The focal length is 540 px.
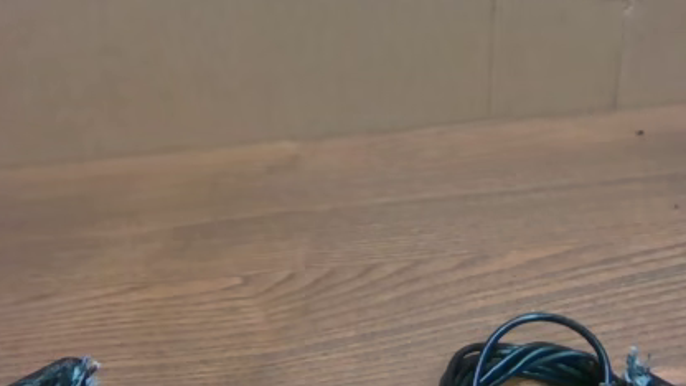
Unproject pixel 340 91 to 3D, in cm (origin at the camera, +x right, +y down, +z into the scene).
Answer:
(-0.3, -11.3, 60.2)

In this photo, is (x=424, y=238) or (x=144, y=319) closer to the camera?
(x=144, y=319)

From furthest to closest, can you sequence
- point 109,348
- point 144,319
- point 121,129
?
point 121,129, point 144,319, point 109,348

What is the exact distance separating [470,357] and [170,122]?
454 mm

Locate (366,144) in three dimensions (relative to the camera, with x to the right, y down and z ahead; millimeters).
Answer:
(27, -54, 596)

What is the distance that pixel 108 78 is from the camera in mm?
593

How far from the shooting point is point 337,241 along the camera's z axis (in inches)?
17.12

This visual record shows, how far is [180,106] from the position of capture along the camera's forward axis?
23.96 inches

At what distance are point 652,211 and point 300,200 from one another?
29.8cm

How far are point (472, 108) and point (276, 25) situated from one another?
236 mm

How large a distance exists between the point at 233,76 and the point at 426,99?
0.22 meters

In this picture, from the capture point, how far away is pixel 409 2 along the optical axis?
1.835 ft

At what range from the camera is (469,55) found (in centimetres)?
58.4

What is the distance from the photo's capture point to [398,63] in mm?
588

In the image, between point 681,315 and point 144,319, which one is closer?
point 681,315

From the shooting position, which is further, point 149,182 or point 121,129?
point 121,129

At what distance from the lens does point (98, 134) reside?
0.62 meters

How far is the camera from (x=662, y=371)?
28.9 centimetres

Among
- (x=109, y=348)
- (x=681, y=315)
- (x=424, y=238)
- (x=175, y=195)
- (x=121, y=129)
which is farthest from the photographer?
(x=121, y=129)

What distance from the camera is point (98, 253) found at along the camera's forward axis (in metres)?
0.46

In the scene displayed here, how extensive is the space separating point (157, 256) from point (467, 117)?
1.214 feet

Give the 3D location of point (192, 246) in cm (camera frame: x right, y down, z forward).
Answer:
(-12.6, 4.5, 45.1)

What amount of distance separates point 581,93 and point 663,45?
9.9cm
